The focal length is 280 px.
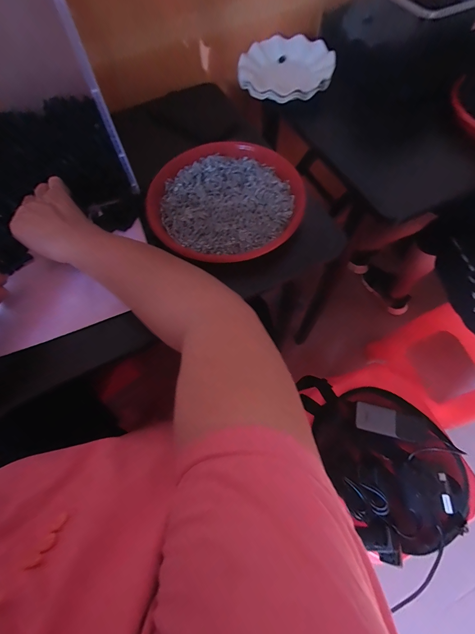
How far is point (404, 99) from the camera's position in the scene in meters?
0.577

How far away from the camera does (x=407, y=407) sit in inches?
22.48

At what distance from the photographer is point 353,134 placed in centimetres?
59.0

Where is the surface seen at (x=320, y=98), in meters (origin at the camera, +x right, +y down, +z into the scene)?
(0.158, -0.418, 0.541)

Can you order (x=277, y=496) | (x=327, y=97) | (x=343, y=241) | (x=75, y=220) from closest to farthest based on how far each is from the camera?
(x=277, y=496)
(x=75, y=220)
(x=327, y=97)
(x=343, y=241)

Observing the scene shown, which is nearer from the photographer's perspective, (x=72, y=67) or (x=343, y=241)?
(x=72, y=67)

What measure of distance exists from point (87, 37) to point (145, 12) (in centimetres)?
26.6

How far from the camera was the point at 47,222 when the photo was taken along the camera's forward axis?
1.155ft

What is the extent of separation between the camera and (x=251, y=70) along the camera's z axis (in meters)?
0.561

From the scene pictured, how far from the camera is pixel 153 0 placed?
2.103ft

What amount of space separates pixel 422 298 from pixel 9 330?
3.923ft

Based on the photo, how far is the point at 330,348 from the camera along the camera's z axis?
1.247 metres

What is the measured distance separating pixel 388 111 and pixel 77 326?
0.712 metres

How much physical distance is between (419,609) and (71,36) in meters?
1.553

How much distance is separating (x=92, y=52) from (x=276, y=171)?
398 millimetres

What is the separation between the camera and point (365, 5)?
61.1 cm

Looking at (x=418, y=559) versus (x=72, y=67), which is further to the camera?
(x=418, y=559)

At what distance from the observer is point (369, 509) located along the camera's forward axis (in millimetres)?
492

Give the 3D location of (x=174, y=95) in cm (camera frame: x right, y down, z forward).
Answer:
(-13.3, -46.3, 59.2)

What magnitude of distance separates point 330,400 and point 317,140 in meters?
0.531

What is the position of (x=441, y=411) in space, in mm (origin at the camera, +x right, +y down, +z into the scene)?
(559, 257, 774)

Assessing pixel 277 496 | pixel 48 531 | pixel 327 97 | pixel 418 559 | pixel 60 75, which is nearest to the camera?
pixel 277 496

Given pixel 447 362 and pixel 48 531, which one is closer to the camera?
pixel 48 531
